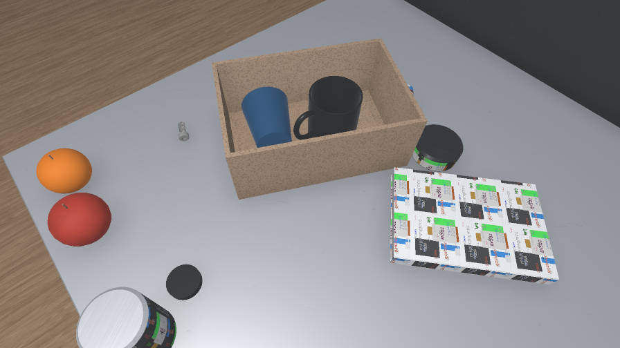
For this image, determine the depth of the point at (241, 128). Give it in cm. Round it.
Answer: 66 cm
Which has the larger distance to the camera, the bolt near (183, 132) or the book near (469, 226)?
Answer: The bolt
closest to cam between the point at (239, 117) and the cap near (184, 282)?
Answer: The cap near (184, 282)
